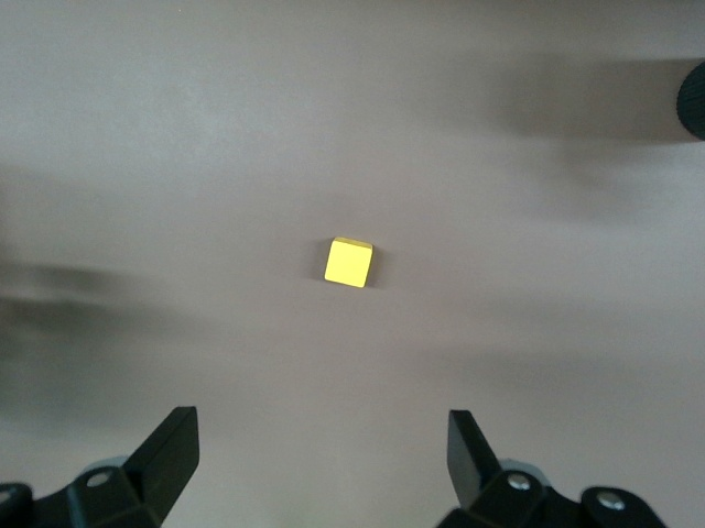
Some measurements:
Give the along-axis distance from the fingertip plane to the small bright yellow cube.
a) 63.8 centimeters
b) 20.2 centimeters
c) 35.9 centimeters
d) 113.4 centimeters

c) 35.9 centimeters

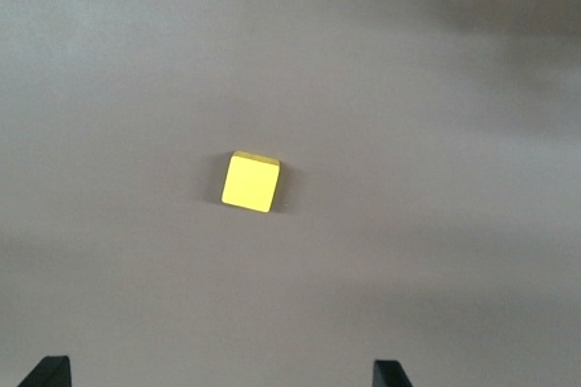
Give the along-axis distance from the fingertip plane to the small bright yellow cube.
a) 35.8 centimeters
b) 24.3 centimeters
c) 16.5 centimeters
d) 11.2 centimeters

a) 35.8 centimeters

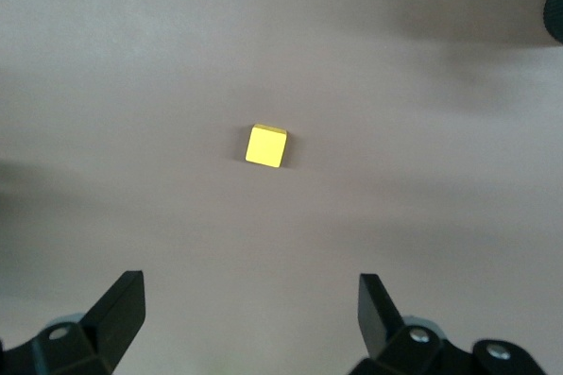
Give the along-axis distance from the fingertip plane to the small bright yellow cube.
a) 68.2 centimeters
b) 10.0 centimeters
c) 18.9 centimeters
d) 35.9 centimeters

d) 35.9 centimeters

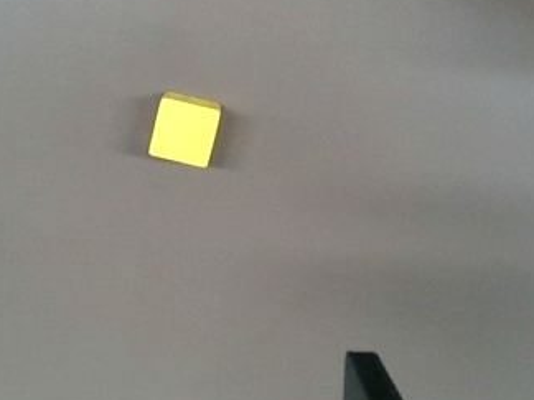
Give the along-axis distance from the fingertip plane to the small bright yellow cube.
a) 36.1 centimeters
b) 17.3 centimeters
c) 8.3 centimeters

a) 36.1 centimeters

